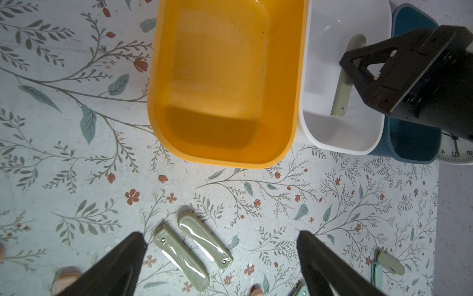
The yellow tub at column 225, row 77 — depth in metres?
Answer:
0.227
Is my end effector aligned on the yellow tub inside 0.03m? Yes or no?
Answer:
no
